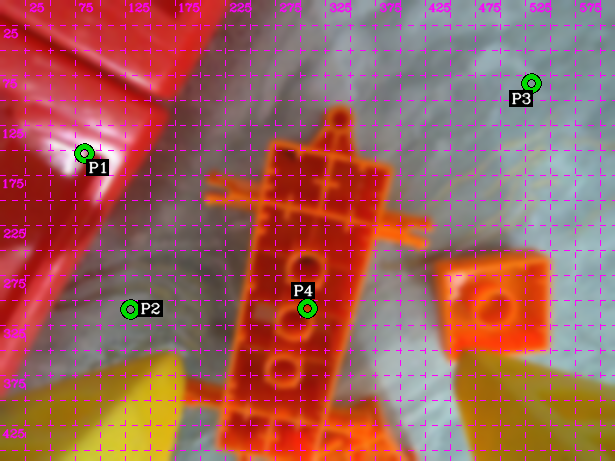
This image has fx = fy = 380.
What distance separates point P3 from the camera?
11.0 cm
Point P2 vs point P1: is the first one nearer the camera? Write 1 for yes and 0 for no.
0
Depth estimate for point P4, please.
10.4 cm
